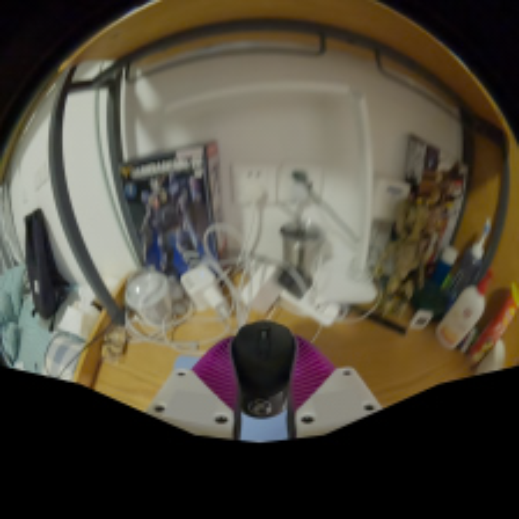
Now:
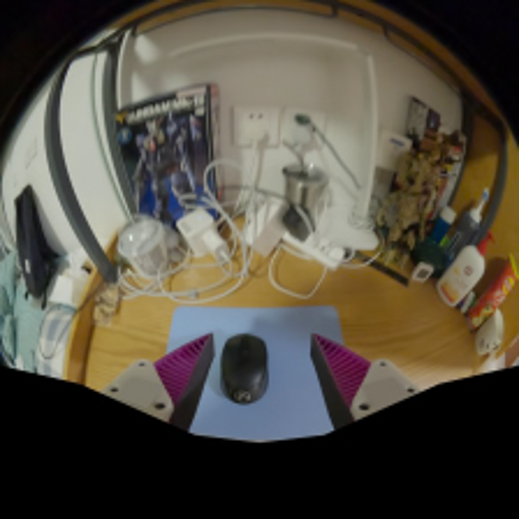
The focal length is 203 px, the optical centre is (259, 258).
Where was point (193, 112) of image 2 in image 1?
[192, 173]
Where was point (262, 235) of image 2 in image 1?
[259, 294]
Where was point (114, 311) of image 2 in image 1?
[121, 352]
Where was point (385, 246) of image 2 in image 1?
[383, 298]
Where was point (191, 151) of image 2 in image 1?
[192, 211]
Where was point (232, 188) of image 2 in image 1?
[235, 244]
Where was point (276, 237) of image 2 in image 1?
[274, 295]
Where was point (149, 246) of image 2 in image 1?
[154, 299]
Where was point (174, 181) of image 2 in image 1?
[179, 238]
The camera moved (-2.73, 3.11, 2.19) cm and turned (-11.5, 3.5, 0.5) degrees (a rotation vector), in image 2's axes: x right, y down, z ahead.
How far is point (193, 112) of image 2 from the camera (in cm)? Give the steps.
In image 1: (192, 173)
Lens distortion: too large to triangulate
Depth by eye ≈ 24.4 cm
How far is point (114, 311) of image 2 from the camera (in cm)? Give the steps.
In image 1: (121, 352)
Lens distortion: too large to triangulate
Depth by eye ≈ 28.8 cm
